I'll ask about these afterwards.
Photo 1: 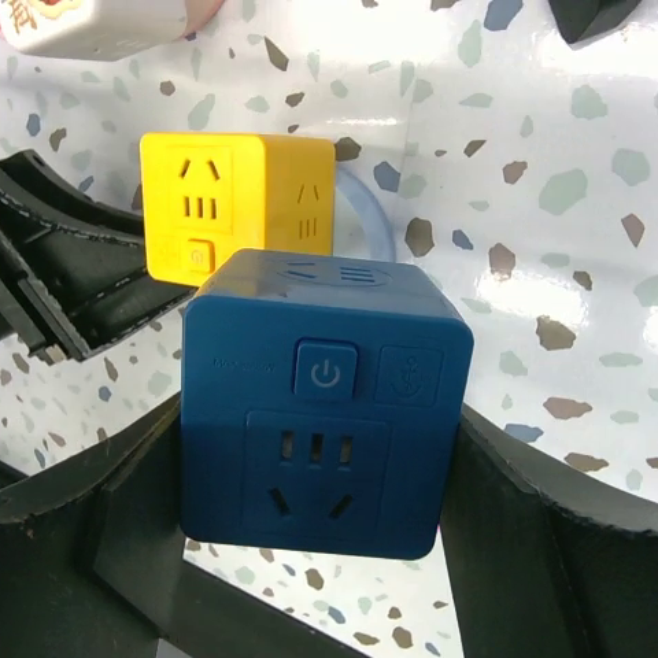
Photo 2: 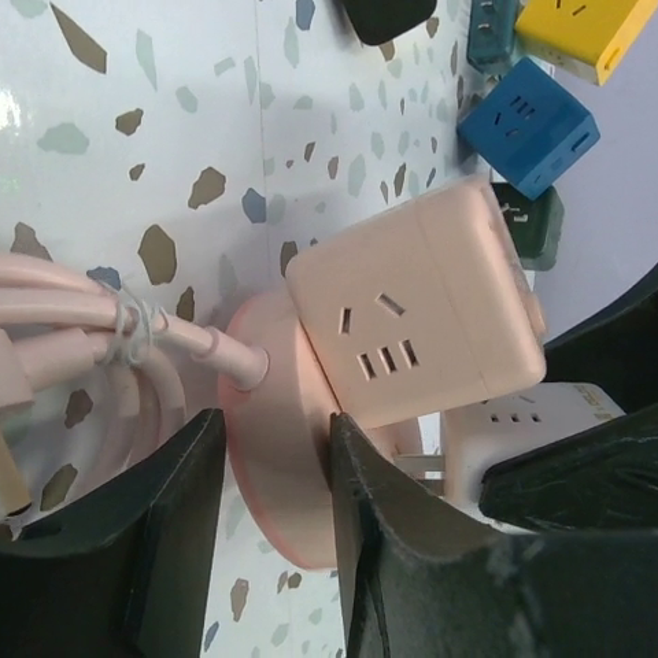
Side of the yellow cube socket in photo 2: right.
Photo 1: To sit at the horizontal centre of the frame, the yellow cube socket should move right.
